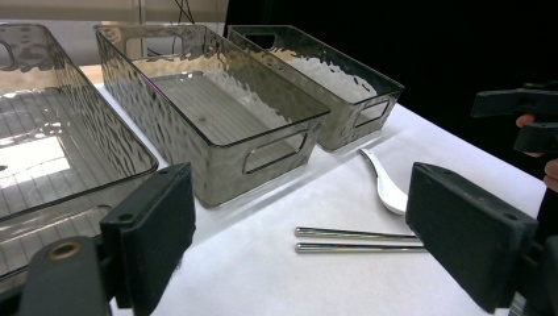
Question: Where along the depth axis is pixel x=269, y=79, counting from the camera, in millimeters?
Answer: roughly 366 mm

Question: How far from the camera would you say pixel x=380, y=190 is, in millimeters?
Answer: roughly 335 mm

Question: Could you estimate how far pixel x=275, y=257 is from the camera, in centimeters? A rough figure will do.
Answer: roughly 25 cm

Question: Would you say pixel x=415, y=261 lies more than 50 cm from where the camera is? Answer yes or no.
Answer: no

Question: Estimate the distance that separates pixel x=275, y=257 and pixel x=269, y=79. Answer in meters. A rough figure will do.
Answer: roughly 0.22 m

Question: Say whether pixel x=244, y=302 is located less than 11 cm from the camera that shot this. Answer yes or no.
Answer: no

